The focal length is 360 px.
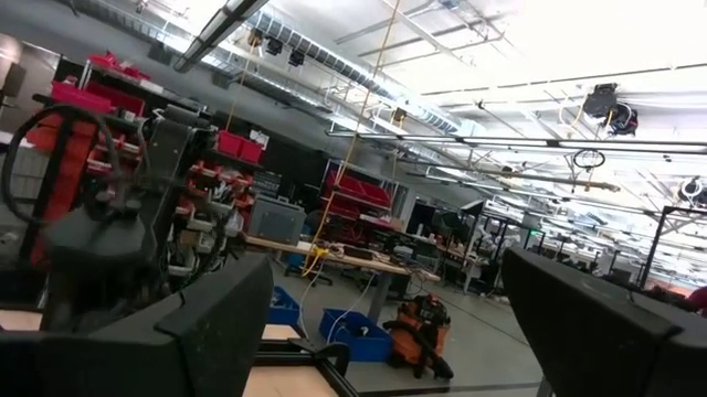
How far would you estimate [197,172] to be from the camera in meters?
2.070

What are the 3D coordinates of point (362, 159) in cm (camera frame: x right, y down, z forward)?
(11.2, -61.1, 534.6)

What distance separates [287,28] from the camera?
3.961 m

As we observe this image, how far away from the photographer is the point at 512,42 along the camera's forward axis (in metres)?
3.523

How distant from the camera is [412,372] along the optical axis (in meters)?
2.747

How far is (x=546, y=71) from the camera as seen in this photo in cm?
379.0

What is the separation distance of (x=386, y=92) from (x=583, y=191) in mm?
3192

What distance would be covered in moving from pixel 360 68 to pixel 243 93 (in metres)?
1.658

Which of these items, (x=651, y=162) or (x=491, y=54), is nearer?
(x=491, y=54)

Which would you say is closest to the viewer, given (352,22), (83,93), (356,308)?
(83,93)

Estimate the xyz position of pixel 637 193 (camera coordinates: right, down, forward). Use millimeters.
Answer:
(3851, -90, 4806)

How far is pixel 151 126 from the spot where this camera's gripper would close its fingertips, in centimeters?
42.7

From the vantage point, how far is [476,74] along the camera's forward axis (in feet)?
14.048

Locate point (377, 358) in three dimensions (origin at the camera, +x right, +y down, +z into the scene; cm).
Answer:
(16.8, 122.2, 272.8)

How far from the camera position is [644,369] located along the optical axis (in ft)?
0.201

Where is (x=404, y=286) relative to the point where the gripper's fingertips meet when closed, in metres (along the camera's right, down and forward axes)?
(0.555, 0.967, 3.966)

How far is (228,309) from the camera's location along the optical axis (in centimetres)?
7.5

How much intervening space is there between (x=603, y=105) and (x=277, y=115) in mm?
3962

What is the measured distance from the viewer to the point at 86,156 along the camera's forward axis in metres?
2.032

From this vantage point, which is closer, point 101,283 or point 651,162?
point 101,283

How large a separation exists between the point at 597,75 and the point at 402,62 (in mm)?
2148

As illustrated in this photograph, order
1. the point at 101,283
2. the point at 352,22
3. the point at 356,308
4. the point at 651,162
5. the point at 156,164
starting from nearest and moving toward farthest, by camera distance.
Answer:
the point at 101,283
the point at 156,164
the point at 356,308
the point at 352,22
the point at 651,162

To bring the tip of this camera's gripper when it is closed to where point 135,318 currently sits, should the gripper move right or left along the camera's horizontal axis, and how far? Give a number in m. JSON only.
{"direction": "left", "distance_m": 0.050}

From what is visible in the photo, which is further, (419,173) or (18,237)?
(419,173)

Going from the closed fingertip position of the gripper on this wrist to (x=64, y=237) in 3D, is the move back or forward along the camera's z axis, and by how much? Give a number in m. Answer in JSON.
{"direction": "forward", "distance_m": 0.147}

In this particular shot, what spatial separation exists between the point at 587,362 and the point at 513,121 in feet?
18.302

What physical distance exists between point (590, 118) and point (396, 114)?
98.37 inches
